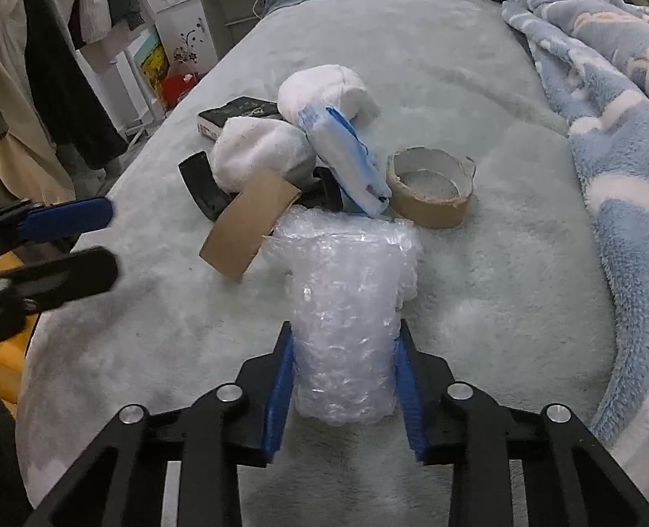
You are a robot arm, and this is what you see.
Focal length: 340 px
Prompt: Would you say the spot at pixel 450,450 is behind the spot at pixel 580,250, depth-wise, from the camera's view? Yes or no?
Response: No

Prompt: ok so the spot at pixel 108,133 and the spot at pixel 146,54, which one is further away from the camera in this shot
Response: The spot at pixel 146,54

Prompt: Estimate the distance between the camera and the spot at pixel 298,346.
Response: Around 105 mm

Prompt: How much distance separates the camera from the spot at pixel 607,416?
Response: Around 79 mm

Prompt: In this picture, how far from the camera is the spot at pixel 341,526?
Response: Around 88 mm

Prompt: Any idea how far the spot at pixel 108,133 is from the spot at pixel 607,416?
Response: Around 891 mm

